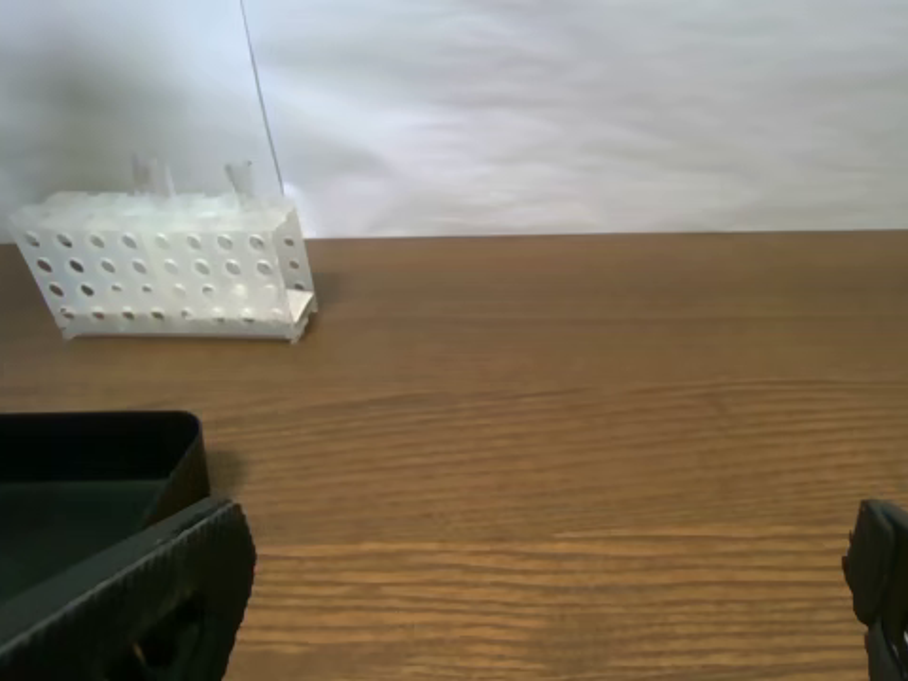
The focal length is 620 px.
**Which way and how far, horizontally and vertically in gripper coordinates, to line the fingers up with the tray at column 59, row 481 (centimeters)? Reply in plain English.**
The gripper should go 27.2 cm left and 15.2 cm down.

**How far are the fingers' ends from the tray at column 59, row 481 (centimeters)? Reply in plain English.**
About 36.2 cm from the tray at column 59, row 481.

